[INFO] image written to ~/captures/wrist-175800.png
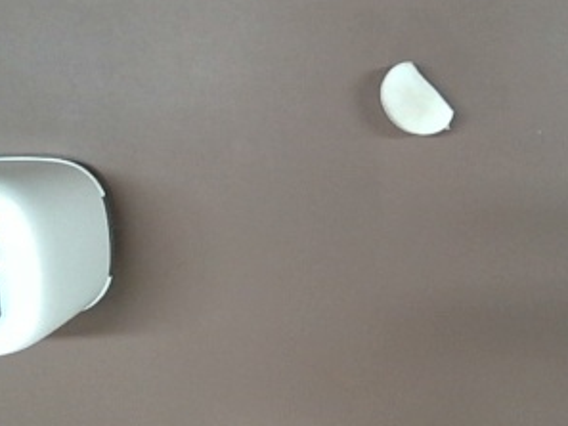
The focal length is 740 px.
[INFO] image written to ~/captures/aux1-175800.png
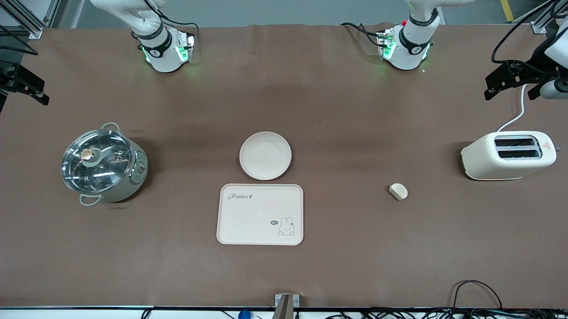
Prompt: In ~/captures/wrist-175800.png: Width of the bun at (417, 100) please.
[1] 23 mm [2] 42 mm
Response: [2]

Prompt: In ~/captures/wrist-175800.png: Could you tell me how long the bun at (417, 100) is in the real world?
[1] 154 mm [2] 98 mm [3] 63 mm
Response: [3]

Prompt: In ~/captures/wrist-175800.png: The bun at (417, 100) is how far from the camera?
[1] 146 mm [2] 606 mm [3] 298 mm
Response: [2]

